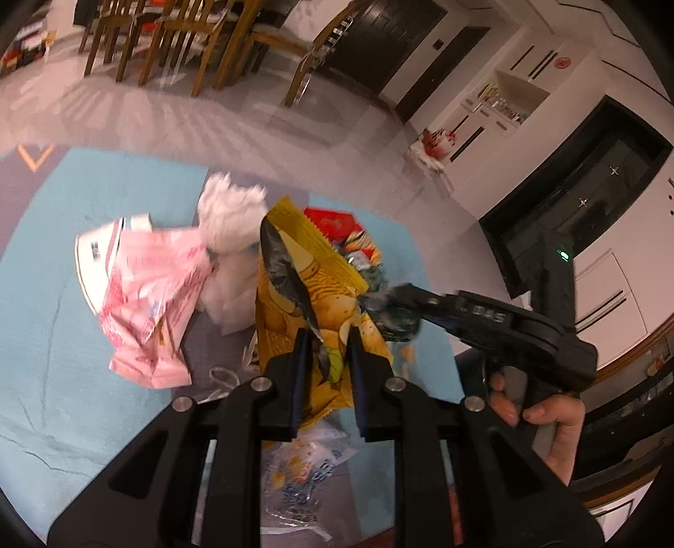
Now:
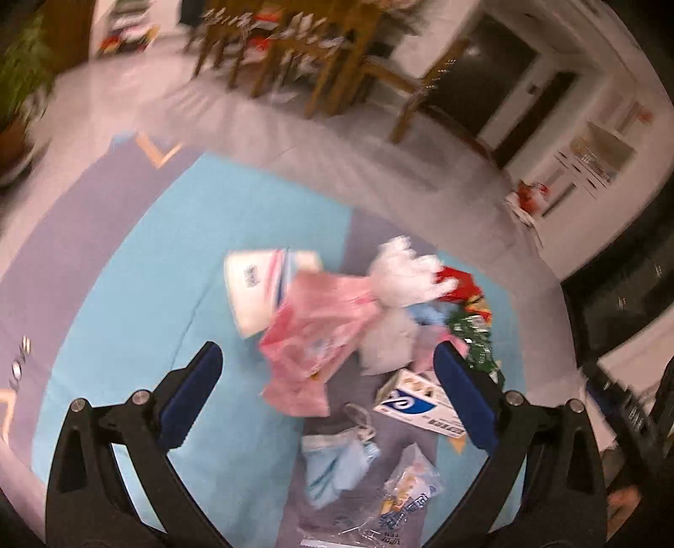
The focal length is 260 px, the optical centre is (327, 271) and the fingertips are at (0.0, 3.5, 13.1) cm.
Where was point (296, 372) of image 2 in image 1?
[133, 339]
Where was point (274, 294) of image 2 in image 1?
[112, 262]
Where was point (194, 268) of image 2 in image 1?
[63, 256]
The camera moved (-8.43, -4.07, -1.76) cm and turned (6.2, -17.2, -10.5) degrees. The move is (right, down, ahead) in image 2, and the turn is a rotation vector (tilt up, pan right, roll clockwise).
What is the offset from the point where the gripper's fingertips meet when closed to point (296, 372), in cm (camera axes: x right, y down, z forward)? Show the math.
Match in image 1: (133, 339)
Lens distortion: too large to triangulate
Estimated depth: about 21.6 cm
Right of the camera: about -2.7 cm
Down from the camera: about 8.9 cm
From the fingertips = (right, down, depth) - fingertips = (-2.7, 8.9, 21.6) - (0.0, 3.5, 13.1) = (-2.7, 5.4, 8.5) cm
Between the fingers? no
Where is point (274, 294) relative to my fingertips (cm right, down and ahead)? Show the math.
Match in image 1: (112, 262)
Lens distortion: too large to triangulate
Estimated depth: about 27.1 cm
Right of the camera: about -5.7 cm
Down from the camera: about 2.3 cm
From the fingertips = (right, down, depth) - fingertips = (-5.7, 2.3, 27.1) - (0.0, 3.5, 13.1) = (-5.7, -1.2, 14.0) cm
Between the fingers? no
